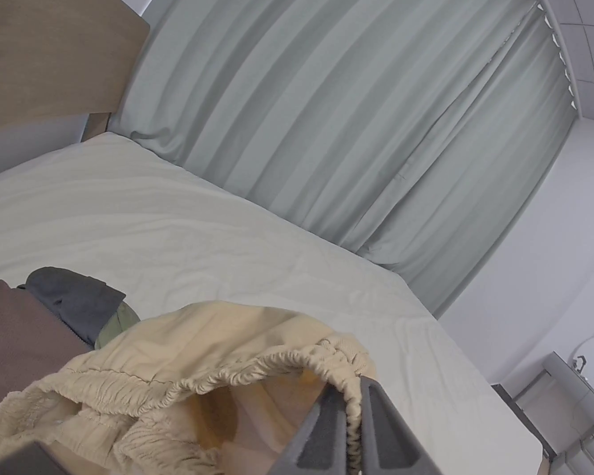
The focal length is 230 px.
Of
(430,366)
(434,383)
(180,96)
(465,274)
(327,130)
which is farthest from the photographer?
(465,274)

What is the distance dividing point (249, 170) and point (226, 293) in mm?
781

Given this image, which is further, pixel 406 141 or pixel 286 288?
pixel 406 141

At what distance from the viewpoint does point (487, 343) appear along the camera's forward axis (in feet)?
4.650

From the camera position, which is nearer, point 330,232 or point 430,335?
point 430,335

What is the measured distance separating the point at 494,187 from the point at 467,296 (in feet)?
3.388

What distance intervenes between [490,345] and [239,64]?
2577 mm

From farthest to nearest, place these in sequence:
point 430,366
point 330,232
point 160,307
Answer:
point 330,232 > point 430,366 > point 160,307

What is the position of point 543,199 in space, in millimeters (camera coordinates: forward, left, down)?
(1352, -2213, -430)

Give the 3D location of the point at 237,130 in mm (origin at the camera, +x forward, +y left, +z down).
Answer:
(1050, 290, -497)

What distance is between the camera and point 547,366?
1085mm

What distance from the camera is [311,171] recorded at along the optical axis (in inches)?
46.90

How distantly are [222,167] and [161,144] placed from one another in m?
0.307

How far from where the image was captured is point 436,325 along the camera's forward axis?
3.677ft

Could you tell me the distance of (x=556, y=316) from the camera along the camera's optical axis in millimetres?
1055

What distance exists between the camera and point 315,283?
786 millimetres

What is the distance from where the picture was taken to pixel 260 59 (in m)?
0.895

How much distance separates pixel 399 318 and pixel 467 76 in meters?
1.478

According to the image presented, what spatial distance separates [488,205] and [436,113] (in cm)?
90.5

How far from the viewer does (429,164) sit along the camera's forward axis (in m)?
1.216

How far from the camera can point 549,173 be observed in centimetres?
134.6

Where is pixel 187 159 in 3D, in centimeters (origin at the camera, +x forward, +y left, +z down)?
(104.5, 52.1, -36.5)

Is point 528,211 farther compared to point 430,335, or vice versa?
point 528,211
